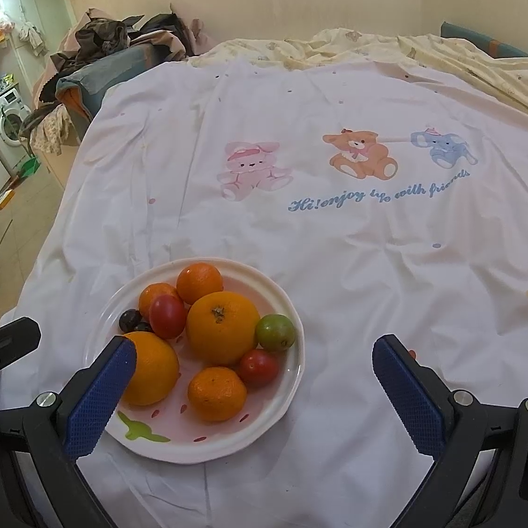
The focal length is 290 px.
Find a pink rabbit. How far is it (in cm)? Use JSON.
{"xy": [251, 163], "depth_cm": 43.8}
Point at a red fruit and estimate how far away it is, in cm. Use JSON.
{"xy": [259, 366], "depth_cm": 20.4}
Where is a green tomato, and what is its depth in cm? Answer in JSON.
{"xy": [274, 330], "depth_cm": 21.6}
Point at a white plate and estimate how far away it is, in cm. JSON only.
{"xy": [194, 442], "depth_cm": 18.0}
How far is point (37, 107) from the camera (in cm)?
69.1
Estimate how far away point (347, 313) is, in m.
0.246
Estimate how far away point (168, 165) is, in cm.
45.1
